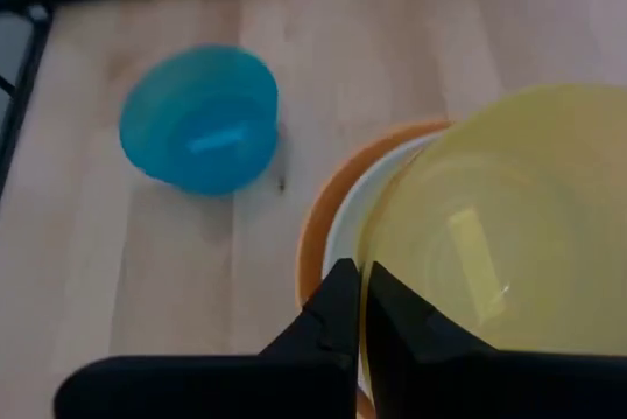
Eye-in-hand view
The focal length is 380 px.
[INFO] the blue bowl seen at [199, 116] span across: 12.1 cm
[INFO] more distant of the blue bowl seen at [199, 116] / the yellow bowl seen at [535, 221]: the blue bowl
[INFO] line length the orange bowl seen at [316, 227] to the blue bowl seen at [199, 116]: 18.5 cm
